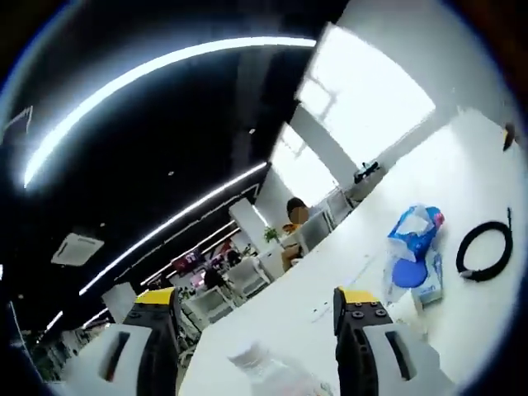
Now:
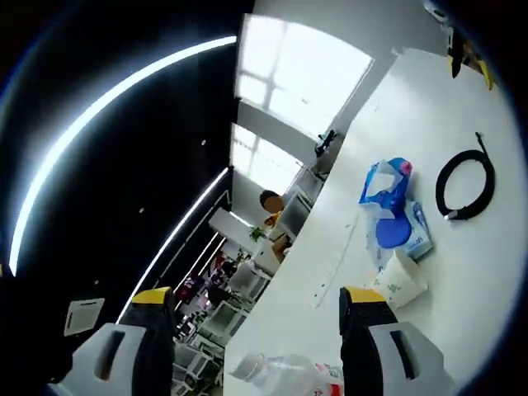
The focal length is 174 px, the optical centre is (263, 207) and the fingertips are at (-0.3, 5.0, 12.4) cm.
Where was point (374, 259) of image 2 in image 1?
[385, 293]
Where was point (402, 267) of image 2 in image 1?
[410, 307]
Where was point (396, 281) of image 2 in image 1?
[402, 317]
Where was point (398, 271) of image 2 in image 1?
[405, 309]
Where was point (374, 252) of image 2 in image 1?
[386, 286]
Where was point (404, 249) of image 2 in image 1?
[416, 292]
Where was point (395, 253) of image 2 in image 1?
[406, 293]
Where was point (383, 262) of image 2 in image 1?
[392, 298]
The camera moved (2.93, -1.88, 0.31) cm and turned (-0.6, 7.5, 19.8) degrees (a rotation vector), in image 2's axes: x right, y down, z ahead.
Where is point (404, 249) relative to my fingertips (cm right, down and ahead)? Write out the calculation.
Same point in image 1: (416, 292)
Lens distortion: too large to triangulate
Depth by eye: about 20.3 cm
Right of the camera: about 22.5 cm
Down from the camera: about 6.7 cm
From the fingertips = (right, down, depth) - fingertips = (22.5, 6.7, 20.3) - (-0.3, 5.0, 12.4) = (22.8, 1.7, 7.9) cm
Between the fingers? no
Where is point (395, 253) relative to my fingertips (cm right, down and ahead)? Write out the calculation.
Same point in image 1: (406, 293)
Lens distortion: too large to triangulate
Depth by eye: about 16.0 cm
Right of the camera: about 16.0 cm
Down from the camera: about 5.6 cm
From the fingertips = (right, down, depth) - fingertips = (16.0, 5.6, 16.0) - (-0.3, 5.0, 12.4) = (16.3, 0.6, 3.6) cm
Between the fingers? no
